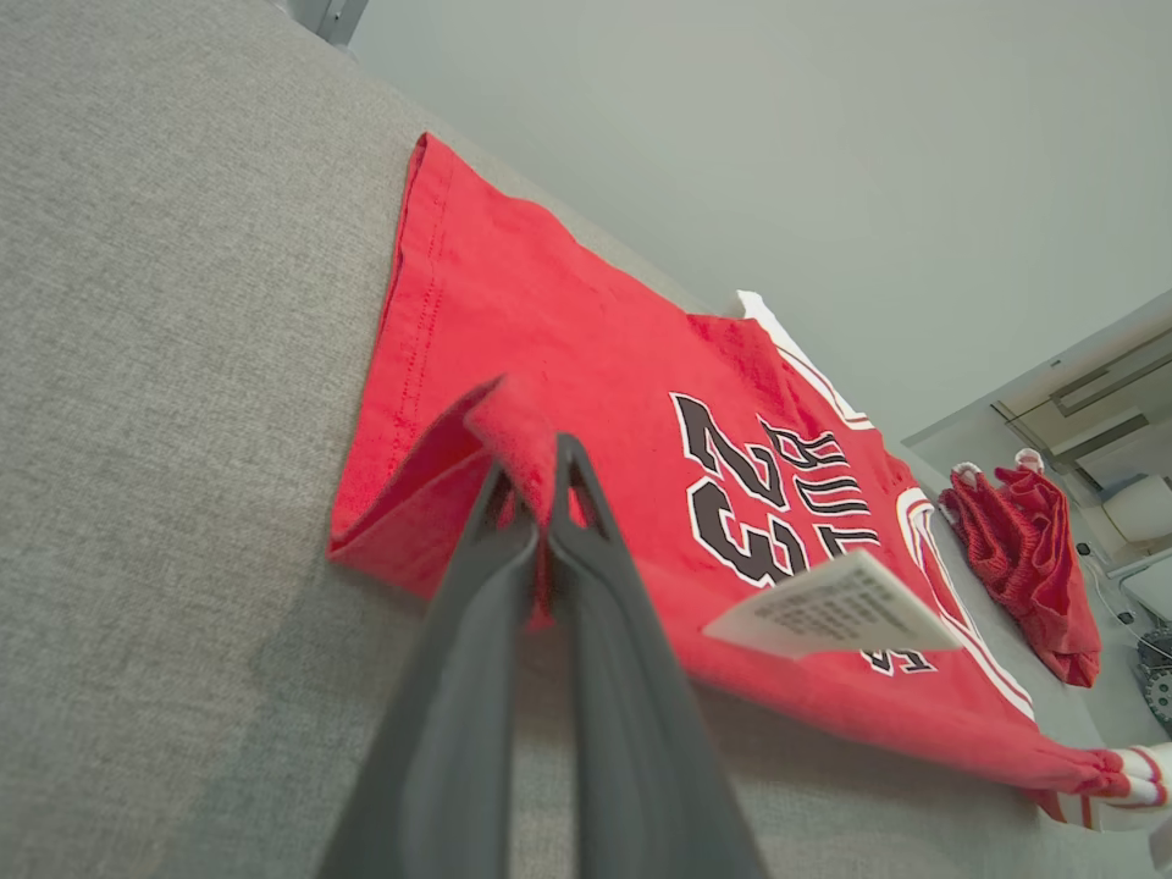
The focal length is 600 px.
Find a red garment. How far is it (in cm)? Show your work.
Pixel: (1011, 520)
Edges: (998, 490), (1091, 685)
Apparent size = sqrt((1091 - 998)^2 + (685 - 490)^2) = 216 px
True size: about 16.5 cm
Distance from the camera = focal length * true size / apparent size = 600 * 16.5 / 216 = 45.8 cm
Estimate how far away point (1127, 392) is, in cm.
291.7
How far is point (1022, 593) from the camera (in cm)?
40.7
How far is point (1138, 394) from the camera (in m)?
2.922
